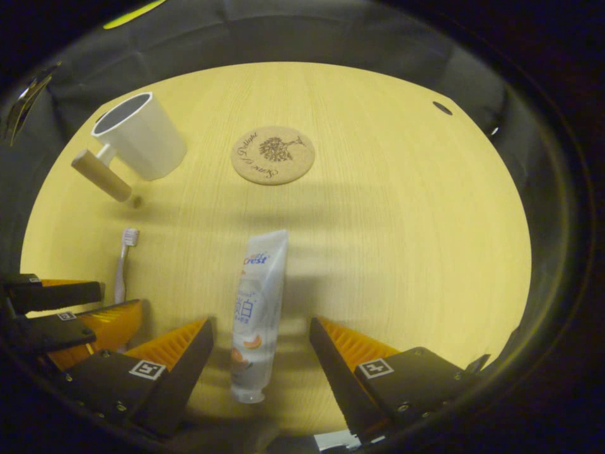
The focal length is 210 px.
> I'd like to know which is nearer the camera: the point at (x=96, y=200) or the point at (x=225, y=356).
point at (x=225, y=356)
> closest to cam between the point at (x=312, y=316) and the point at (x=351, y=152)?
point at (x=312, y=316)
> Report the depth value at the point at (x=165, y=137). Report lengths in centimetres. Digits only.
16.2
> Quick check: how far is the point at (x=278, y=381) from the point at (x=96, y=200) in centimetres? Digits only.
36.8
